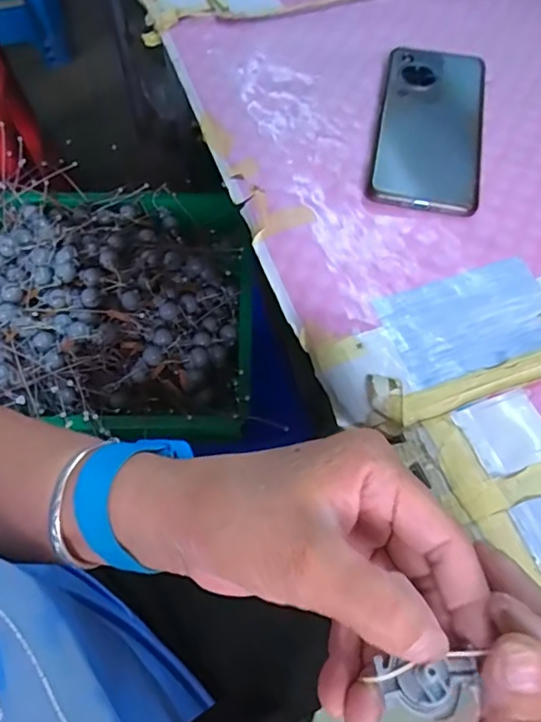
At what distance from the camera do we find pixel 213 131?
43.0 centimetres

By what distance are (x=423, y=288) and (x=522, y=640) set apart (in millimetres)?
228

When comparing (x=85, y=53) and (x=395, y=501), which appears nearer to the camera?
(x=395, y=501)

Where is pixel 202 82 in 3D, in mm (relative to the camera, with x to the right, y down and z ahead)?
(-55, -227, 453)

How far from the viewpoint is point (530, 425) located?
313 mm

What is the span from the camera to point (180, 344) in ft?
2.228

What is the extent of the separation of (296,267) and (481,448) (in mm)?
161

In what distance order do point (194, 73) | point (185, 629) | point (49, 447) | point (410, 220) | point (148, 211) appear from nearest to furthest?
point (49, 447) → point (410, 220) → point (194, 73) → point (185, 629) → point (148, 211)

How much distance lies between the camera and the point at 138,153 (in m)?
1.341

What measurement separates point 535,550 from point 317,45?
1.376ft

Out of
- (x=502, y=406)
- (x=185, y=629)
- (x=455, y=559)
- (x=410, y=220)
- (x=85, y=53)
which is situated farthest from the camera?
(x=85, y=53)

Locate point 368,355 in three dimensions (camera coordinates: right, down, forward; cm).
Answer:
(5.9, -0.4, 33.6)

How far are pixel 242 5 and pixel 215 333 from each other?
35.8cm

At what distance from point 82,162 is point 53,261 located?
83.9 cm

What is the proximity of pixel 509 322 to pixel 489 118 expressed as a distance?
18.5 cm

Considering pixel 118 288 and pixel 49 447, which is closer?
pixel 49 447

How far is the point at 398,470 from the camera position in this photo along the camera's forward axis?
214mm

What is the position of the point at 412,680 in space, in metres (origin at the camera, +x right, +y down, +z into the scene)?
(0.050, 0.113, 0.196)

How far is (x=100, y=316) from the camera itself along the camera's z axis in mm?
661

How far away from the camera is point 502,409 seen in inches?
12.53

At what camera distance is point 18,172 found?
78.7cm

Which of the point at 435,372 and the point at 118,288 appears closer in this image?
the point at 435,372

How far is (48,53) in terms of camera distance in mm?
1502
